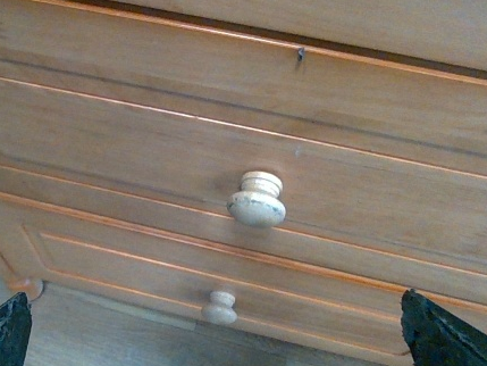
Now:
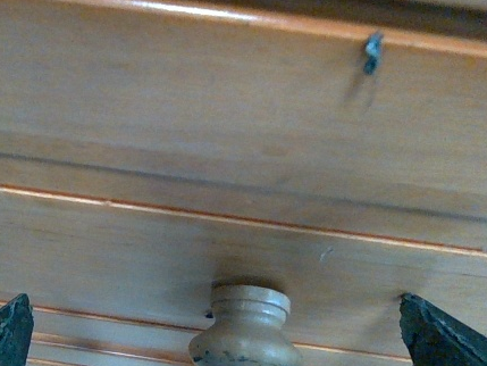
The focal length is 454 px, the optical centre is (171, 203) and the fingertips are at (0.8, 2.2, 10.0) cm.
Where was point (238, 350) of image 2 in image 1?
[252, 197]
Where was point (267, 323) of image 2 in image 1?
[269, 191]
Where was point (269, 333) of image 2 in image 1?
[267, 193]
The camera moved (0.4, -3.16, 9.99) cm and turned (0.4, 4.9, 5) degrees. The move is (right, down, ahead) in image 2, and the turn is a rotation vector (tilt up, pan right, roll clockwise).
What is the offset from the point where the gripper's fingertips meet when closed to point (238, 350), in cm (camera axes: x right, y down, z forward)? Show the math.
Same point in image 1: (252, 197)
Lens distortion: small
With the camera's turn undone = (252, 197) rotated by (-0.4, -4.9, -5) degrees = (212, 195)
Parallax in y = 195 − 350 = -155 px
Pixels from centre = 195 − 203 = -8 px
Depth = (focal length × move down − pixels from centre × move ahead) / parallax = (454 × (-3.16) − (-8) × 9.99) / (-155) = (-1434.64 − (-79.92)) / (-155) = -1354.72 / (-155) = 8.7 cm
Right of the camera = (x − centre x) × depth / focal length = (238 − 171) × 8.7 / 454 = 1.3 cm
Down from the camera = (y − centre y) × depth / focal length = (350 − 203) × 8.7 / 454 = 2.8 cm
From the fingertips = (right, down, depth) − fingertips = (1.3, 2.8, 8.7) − (0.8, 2.2, 10.0) = (0.5, 0.6, -1.3) cm
Would the fingertips close on that exact spot? yes
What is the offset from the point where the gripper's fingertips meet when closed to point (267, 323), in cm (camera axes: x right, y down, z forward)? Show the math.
Same point in image 1: (269, 191)
Lens distortion: small
With the camera's turn undone = (269, 191) rotated by (-0.4, -4.9, -5) degrees = (228, 188)
Parallax in y = 188 − 323 = -135 px
Pixels from centre = 188 − 203 = -15 px
Depth = (focal length × move down − pixels from centre × move ahead) / parallax = (454 × (-3.16) − (-15) × 9.99) / (-135) = (-1434.64 − (-149.85)) / (-135) = -1284.79 / (-135) = 9.5 cm
Right of the camera = (x − centre x) × depth / focal length = (267 − 171) × 9.5 / 454 = 2.0 cm
Down from the camera = (y − centre y) × depth / focal length = (323 − 203) × 9.5 / 454 = 2.5 cm
From the fingertips = (right, down, depth) − fingertips = (2.0, 2.5, 9.5) − (0.8, 2.2, 10.0) = (1.2, 0.3, -0.5) cm
Would the fingertips close on that exact spot? yes
